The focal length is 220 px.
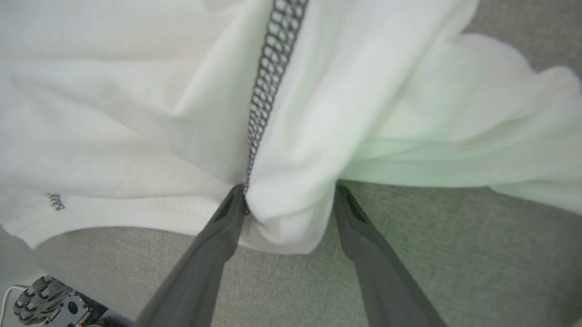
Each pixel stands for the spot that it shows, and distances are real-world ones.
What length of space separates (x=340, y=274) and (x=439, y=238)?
4.6 cm

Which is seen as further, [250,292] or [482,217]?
[250,292]

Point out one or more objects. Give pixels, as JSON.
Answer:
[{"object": "garment", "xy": [136, 114]}]

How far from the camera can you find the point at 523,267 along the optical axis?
0.284ft

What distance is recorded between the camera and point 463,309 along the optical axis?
9.3 centimetres

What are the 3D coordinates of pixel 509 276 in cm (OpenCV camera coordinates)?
(9.1, 4.7, 8.8)

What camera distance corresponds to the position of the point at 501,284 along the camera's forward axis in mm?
89

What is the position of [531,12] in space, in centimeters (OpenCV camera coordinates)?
(9.4, -5.9, 7.9)

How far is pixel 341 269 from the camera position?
0.341 ft

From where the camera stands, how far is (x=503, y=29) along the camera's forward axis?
8.0cm

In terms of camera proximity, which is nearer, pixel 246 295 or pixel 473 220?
pixel 473 220

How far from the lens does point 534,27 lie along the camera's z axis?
0.080 metres

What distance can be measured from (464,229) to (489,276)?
0.022 meters

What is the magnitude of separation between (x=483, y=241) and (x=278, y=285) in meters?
0.093

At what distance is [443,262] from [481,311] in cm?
2.7

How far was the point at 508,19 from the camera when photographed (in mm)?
80

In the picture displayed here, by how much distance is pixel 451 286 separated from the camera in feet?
0.305
